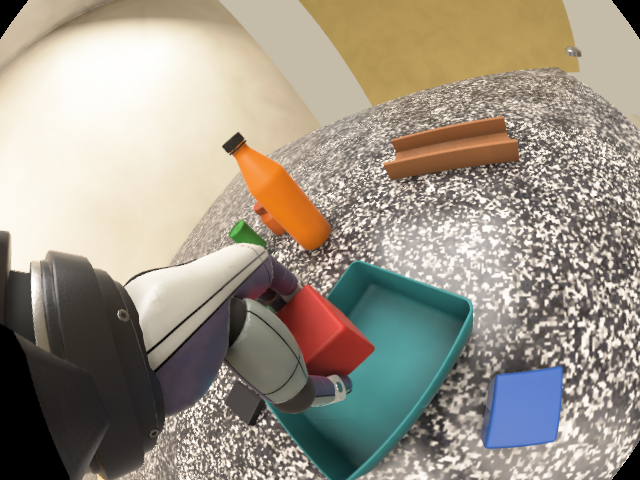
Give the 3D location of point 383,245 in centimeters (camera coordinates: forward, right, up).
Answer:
(28.8, 8.3, -0.7)

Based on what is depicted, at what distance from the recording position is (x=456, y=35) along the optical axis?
1829mm

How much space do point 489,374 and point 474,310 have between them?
62mm

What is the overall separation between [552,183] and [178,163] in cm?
143.2

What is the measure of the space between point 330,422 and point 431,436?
9.7cm

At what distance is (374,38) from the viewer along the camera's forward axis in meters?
2.394

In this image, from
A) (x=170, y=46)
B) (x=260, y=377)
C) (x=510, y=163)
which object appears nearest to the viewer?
(x=260, y=377)

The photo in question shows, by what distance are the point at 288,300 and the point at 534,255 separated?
0.780 feet

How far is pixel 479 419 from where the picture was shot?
0.348 feet

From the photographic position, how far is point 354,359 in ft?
0.443

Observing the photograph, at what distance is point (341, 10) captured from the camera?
7.017 feet

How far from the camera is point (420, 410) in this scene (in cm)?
12.3

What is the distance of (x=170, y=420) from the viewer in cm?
27.4

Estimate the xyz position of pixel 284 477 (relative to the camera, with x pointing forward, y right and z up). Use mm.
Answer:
(143, -37, -249)

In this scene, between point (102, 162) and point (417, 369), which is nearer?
point (417, 369)

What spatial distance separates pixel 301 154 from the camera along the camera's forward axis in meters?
0.759

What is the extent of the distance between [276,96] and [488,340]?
1987 mm

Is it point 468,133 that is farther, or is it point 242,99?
point 242,99

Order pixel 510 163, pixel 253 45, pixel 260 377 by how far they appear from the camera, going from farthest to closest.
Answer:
1. pixel 253 45
2. pixel 510 163
3. pixel 260 377

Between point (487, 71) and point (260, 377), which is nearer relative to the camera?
point (260, 377)

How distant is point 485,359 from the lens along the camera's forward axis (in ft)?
0.446

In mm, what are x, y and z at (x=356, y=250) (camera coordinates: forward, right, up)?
(311, 50, -14)

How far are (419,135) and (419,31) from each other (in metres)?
3.464
